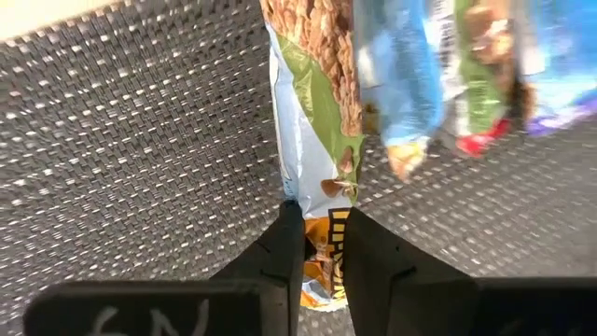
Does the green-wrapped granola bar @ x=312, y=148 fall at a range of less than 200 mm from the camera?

Yes

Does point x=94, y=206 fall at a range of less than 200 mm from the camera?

Yes

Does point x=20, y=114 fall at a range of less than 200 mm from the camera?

Yes

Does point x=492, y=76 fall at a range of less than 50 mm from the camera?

No

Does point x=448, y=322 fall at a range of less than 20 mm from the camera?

No

